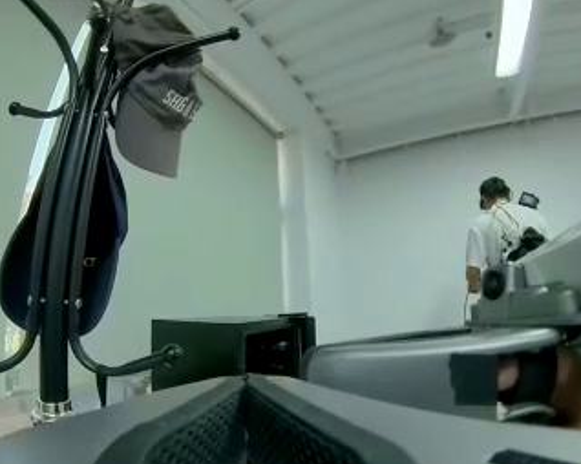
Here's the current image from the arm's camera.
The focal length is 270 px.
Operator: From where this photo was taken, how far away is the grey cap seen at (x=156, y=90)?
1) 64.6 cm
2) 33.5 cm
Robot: 2) 33.5 cm
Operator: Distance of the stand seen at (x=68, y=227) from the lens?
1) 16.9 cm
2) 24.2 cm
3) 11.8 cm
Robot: 2) 24.2 cm
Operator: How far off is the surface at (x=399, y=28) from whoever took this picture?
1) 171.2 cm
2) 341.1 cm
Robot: 1) 171.2 cm
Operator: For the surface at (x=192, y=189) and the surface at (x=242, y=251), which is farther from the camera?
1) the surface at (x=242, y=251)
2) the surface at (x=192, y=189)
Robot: 1) the surface at (x=242, y=251)
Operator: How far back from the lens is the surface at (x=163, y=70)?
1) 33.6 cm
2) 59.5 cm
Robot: 1) 33.6 cm
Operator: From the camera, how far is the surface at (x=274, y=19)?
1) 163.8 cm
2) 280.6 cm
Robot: 1) 163.8 cm
